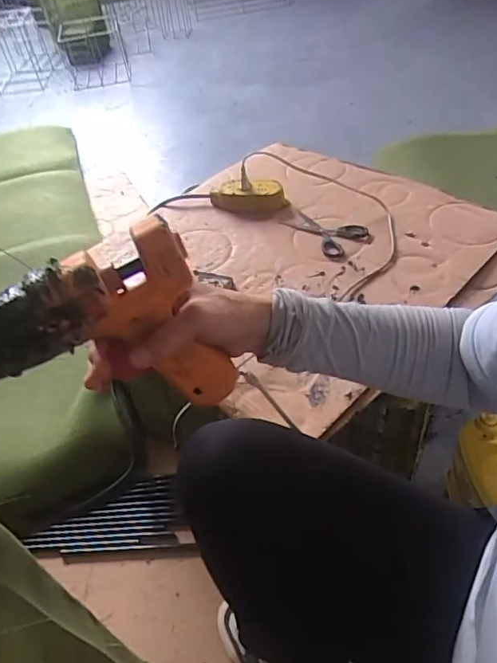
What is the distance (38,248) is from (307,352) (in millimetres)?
1172

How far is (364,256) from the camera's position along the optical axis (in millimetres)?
804

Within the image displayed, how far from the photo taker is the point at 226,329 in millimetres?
378

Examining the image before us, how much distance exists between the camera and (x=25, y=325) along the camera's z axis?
1.035 ft

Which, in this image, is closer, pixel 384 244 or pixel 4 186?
pixel 384 244

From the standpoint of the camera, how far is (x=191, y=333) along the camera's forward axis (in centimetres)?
36.0

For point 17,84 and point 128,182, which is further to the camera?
point 17,84

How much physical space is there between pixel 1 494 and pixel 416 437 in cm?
69.9

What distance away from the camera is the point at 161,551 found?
85.7 centimetres

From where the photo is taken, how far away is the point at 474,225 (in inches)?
32.05

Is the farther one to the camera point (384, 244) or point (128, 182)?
point (128, 182)

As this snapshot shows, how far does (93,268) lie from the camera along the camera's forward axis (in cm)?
32.1

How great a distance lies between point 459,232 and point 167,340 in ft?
2.03

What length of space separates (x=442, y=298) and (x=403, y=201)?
249 mm

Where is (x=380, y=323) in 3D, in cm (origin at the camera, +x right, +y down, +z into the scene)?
(11.1, -0.7, 42.7)

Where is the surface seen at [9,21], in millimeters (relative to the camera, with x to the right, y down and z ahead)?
(-1063, -1386, 2313)

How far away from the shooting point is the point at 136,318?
0.35 meters

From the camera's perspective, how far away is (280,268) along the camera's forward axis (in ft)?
2.65

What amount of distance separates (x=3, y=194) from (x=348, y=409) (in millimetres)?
1348

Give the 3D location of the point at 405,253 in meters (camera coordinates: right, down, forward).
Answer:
(0.244, -0.122, 0.789)

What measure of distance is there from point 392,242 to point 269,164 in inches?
10.61

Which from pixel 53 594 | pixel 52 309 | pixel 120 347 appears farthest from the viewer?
pixel 53 594

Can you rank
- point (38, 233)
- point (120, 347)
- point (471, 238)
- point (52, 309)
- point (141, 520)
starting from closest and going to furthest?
1. point (52, 309)
2. point (120, 347)
3. point (471, 238)
4. point (141, 520)
5. point (38, 233)
